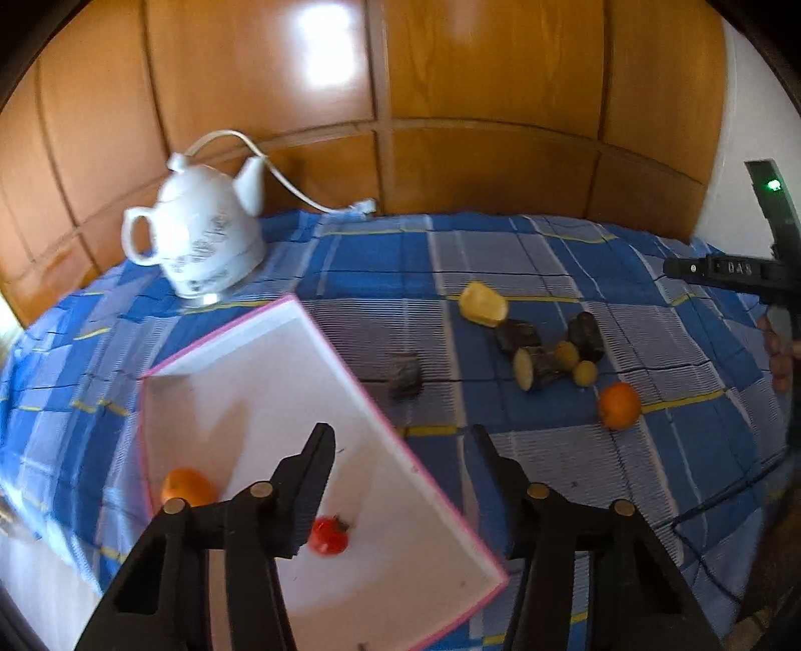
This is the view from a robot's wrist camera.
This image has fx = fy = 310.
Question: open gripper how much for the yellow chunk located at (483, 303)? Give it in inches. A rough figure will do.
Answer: 2 in.

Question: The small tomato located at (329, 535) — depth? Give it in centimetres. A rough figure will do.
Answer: 15 cm.

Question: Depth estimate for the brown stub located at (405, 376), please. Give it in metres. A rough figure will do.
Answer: 0.22 m.

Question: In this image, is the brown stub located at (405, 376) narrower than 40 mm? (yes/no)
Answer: Yes.

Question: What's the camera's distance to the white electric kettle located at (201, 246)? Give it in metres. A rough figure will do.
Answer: 0.29 m.

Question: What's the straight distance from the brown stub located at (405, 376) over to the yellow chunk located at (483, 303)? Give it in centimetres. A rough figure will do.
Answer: 11 cm.

